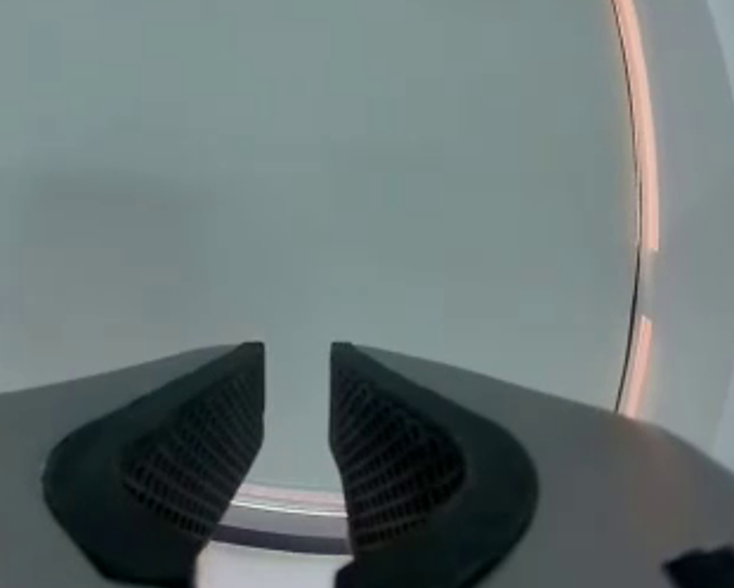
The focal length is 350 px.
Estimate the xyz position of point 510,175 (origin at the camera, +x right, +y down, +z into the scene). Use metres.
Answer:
(0.260, -0.193, 0.602)

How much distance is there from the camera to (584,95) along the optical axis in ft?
2.022

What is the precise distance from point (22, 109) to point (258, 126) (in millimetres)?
474

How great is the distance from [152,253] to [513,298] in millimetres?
606

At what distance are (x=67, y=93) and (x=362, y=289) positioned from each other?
628 mm

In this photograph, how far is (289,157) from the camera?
0.518 metres

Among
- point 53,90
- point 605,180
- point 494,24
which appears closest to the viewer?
point 53,90

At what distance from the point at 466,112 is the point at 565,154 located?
0.724ft

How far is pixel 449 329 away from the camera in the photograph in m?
0.617

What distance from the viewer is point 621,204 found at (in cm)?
66.9

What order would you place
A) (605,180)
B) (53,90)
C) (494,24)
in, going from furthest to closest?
1. (605,180)
2. (494,24)
3. (53,90)

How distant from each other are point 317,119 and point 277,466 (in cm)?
57.2

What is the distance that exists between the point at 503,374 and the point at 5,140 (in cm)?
100.6

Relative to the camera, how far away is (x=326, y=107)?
516 millimetres

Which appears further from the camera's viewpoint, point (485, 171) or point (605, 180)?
point (605, 180)

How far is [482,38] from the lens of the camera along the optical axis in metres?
0.553

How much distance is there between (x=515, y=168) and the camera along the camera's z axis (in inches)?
23.70

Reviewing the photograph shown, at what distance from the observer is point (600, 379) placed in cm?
71.4

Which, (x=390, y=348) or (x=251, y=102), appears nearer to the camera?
(x=251, y=102)

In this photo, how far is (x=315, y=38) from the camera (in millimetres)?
491

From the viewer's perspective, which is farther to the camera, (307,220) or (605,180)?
(605,180)

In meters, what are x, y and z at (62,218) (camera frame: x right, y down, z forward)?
(-0.505, -0.091, 0.460)

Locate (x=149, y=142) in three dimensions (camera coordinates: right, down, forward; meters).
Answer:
(-0.350, -0.227, 0.468)
